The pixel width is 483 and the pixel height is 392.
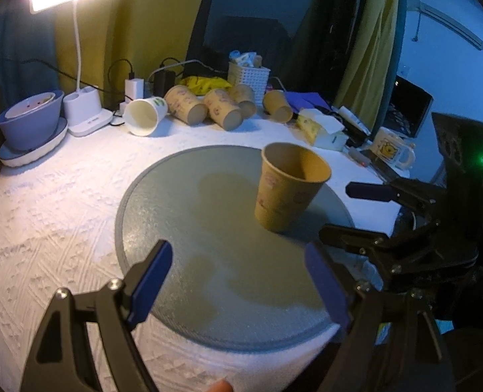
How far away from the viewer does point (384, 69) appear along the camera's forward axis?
2.650ft

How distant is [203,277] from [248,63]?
0.566 meters

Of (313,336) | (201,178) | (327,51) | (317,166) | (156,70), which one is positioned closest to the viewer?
(313,336)

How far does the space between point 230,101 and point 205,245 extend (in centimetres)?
31.7

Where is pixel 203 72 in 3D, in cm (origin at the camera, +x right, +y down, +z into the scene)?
(-11.5, -37.6, 53.2)

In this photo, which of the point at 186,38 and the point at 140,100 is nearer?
the point at 140,100

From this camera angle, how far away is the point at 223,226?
0.227 m

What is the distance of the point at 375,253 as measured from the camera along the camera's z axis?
5.96 inches

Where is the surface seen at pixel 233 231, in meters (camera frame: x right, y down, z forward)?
(-0.009, 0.039, 0.224)

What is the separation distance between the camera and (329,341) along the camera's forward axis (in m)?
0.148

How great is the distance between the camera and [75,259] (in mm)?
146

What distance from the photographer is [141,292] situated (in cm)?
7.1

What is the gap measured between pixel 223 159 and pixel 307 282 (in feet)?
0.733

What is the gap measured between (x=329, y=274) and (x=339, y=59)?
1.269 meters

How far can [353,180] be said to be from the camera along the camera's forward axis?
0.378 m

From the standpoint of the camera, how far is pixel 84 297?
0.061 metres

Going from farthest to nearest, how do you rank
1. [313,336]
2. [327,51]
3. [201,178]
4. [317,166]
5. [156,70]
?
[327,51] > [156,70] > [201,178] > [317,166] > [313,336]

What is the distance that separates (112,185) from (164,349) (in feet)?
0.691

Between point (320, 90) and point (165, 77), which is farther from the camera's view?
point (320, 90)

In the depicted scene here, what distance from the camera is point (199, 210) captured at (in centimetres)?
23.6

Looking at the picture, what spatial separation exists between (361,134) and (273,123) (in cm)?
28.3

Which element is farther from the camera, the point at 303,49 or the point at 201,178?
the point at 303,49

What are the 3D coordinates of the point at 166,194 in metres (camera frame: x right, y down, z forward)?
(-0.092, -0.001, 0.242)
